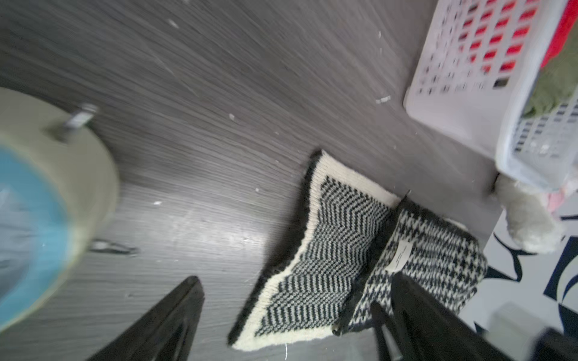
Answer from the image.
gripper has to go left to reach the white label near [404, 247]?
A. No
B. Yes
A

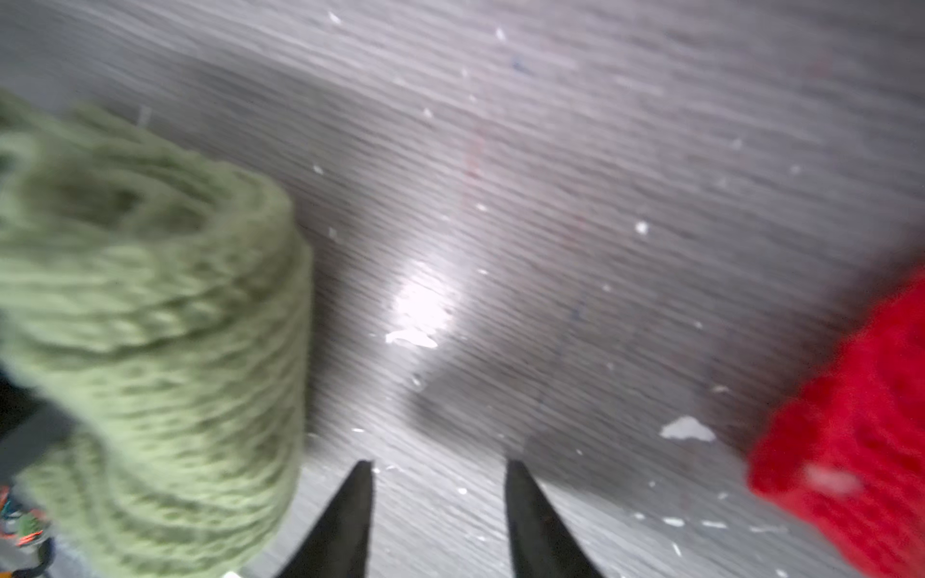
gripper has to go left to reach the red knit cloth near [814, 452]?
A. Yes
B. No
B

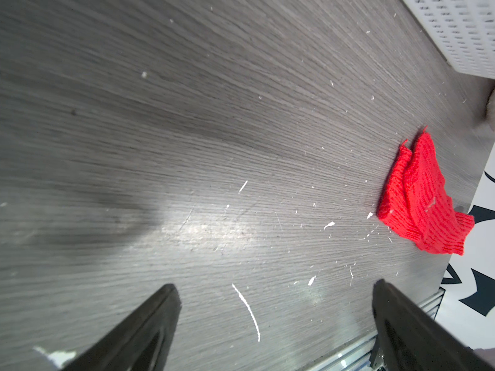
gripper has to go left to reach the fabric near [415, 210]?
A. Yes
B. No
B

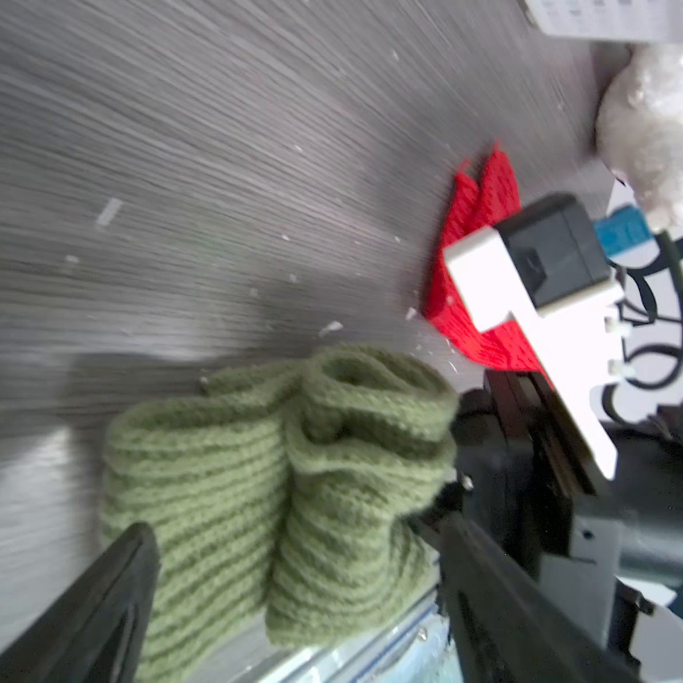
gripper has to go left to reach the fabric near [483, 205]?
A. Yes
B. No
B

